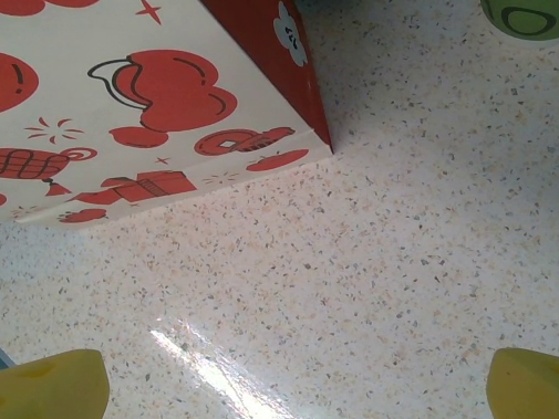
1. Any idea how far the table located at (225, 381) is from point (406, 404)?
Estimated: 114 mm.
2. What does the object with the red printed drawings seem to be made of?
It seems to be made of paper or thin card.
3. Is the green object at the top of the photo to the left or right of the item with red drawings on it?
Right
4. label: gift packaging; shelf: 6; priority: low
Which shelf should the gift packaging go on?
Shelf 6
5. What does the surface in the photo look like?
Pale with small multicoloured speckles
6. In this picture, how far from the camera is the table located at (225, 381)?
Its depth is about 280 mm.
